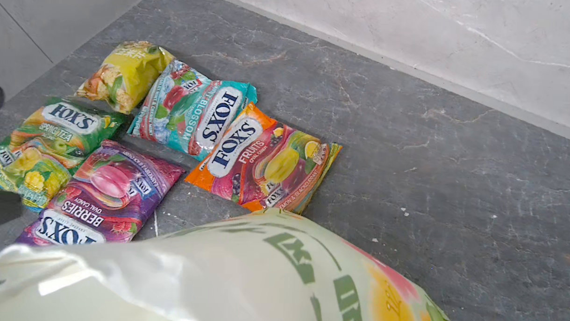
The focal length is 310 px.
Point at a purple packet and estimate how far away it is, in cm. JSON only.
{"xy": [121, 182], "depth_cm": 39.6}
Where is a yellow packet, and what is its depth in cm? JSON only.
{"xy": [133, 65], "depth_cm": 45.6}
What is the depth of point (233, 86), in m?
0.460
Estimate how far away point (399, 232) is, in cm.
37.7
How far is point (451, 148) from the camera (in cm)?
42.9
